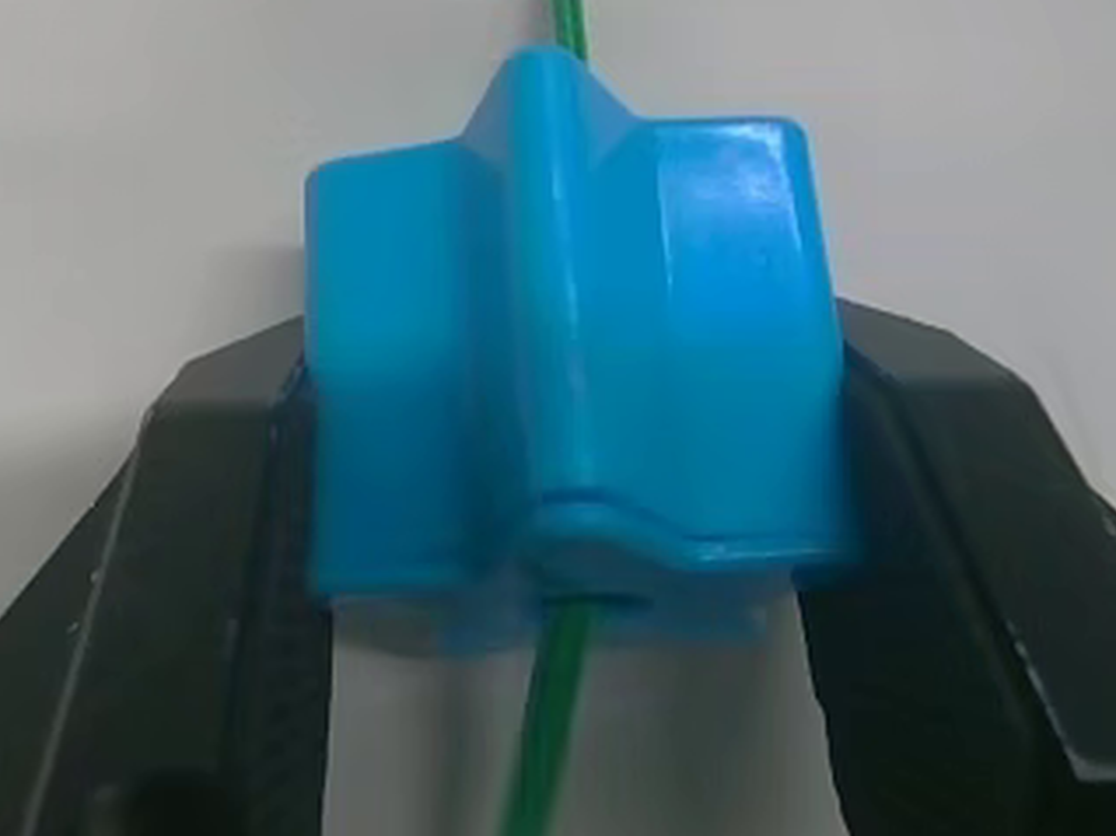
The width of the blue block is 32 mm.
